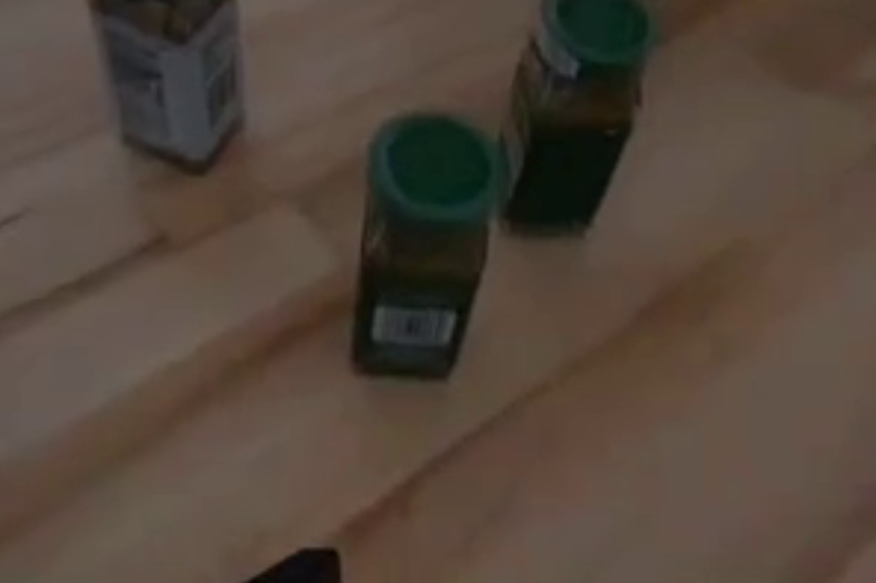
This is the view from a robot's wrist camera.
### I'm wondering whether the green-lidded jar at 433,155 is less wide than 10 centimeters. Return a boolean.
true

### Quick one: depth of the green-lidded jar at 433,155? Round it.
Around 31 centimeters.

